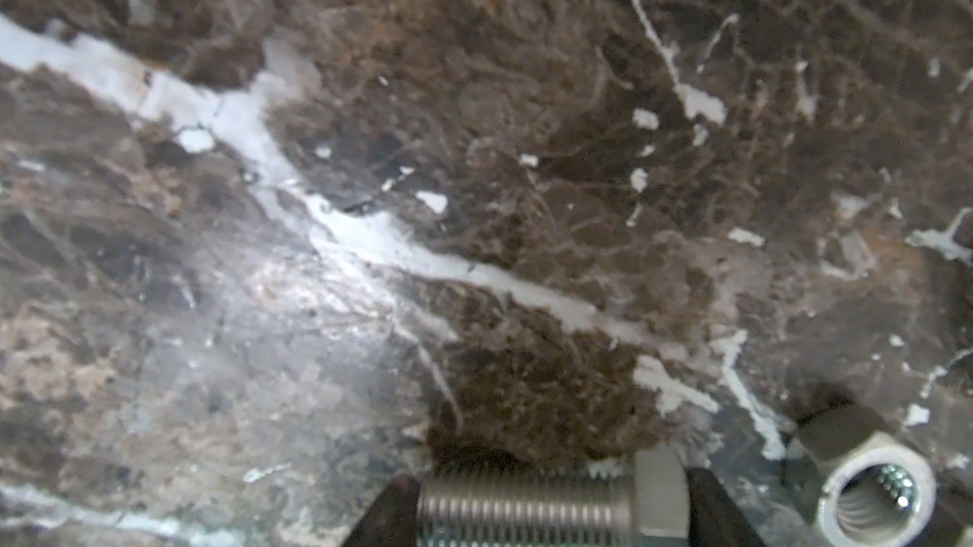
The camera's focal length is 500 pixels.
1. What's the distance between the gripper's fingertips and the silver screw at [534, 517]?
0.3 in
